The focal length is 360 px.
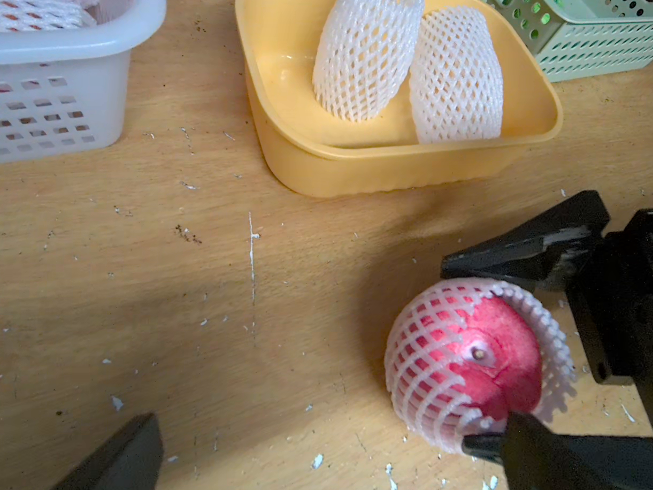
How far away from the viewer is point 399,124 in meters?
0.31

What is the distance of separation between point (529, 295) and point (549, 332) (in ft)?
0.06

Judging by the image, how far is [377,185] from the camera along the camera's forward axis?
0.26m

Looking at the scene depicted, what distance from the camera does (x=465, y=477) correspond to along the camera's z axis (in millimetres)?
215

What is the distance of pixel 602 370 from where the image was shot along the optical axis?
7.30 inches

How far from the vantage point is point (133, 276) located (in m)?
0.21

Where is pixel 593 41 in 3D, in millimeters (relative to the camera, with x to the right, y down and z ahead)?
(275, -197, 364)

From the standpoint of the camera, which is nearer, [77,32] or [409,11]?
[77,32]

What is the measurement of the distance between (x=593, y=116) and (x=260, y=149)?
39.2 centimetres

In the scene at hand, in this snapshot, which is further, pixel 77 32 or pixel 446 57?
pixel 446 57

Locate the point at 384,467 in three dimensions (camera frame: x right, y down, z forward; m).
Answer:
(0.032, 0.115, 0.205)

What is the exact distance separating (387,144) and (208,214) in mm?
156

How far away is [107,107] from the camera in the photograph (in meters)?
0.19

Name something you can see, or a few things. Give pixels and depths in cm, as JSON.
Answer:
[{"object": "netted red apple", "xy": [484, 365], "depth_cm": 16.0}]

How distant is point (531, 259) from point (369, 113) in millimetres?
174

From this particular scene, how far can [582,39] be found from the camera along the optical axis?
34.8cm

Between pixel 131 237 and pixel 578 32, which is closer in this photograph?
pixel 131 237

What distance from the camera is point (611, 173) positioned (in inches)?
14.76
